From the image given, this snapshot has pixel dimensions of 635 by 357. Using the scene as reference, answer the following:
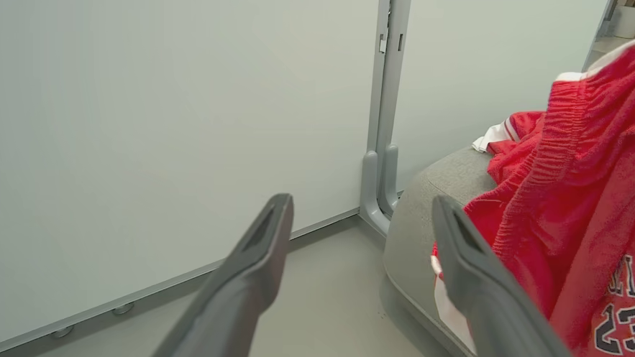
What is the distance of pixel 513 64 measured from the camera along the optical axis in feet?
3.14

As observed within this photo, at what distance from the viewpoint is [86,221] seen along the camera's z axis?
59.9cm

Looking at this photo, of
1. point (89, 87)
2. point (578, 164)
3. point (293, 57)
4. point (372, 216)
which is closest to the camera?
point (578, 164)

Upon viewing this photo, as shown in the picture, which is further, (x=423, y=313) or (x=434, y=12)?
(x=434, y=12)

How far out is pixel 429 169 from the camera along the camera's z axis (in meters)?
0.60

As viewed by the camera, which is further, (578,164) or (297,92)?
(297,92)

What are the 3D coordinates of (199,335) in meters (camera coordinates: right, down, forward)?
(-0.023, 0.031, 0.068)

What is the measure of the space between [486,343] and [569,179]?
0.453 feet

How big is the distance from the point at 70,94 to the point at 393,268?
1.889 feet

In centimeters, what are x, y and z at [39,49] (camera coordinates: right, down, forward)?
(-35.8, -16.7, 48.3)

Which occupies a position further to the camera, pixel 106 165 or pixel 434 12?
pixel 434 12

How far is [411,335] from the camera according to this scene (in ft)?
2.19

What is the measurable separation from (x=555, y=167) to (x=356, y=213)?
865 mm

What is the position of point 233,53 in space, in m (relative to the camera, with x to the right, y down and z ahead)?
(-0.136, -0.205, 0.606)

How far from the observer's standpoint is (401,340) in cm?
65.9

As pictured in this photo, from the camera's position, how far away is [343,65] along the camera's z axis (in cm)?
71.6

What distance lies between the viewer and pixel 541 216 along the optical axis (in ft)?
0.58

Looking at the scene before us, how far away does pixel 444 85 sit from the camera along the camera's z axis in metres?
0.87

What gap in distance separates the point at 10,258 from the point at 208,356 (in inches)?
27.05

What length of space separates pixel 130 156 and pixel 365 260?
1.824 ft

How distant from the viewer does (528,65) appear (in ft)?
3.24

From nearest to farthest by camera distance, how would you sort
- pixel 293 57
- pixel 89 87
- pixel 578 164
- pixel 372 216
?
1. pixel 578 164
2. pixel 89 87
3. pixel 293 57
4. pixel 372 216

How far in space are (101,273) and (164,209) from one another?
0.16 meters
